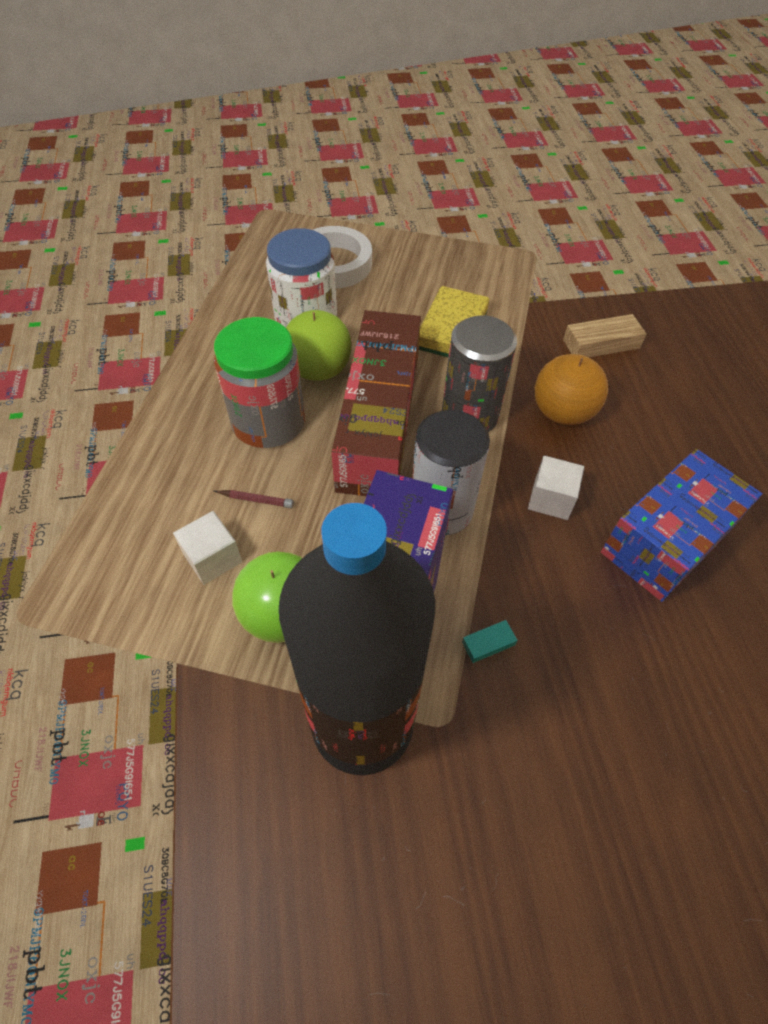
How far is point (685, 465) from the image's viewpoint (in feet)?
2.087

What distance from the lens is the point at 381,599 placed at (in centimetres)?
32.0

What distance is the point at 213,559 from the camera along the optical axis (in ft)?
1.986

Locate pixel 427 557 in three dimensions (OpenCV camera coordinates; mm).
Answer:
(31, 33, 466)

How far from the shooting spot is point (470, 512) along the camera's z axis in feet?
2.114

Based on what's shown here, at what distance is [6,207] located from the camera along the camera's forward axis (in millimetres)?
2154

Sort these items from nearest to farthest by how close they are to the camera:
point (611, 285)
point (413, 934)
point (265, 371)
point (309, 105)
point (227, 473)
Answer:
point (413, 934) < point (265, 371) < point (227, 473) < point (611, 285) < point (309, 105)

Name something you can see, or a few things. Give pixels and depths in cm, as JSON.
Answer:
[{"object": "can", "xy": [452, 460], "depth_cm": 56.2}, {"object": "block", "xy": [556, 487], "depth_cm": 64.7}]

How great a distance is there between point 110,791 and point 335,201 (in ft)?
6.221

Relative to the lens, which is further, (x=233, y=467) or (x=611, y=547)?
(x=233, y=467)

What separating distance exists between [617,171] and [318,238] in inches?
79.73

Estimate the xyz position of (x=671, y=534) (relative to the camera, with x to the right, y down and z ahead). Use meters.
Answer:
(0.262, 0.021, 0.592)

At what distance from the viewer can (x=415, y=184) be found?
2.267m

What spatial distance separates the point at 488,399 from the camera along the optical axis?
683 millimetres

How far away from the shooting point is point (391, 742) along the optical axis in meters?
0.470

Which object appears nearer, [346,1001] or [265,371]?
[346,1001]

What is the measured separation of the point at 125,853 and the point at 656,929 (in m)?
0.946

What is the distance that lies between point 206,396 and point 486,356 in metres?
0.335
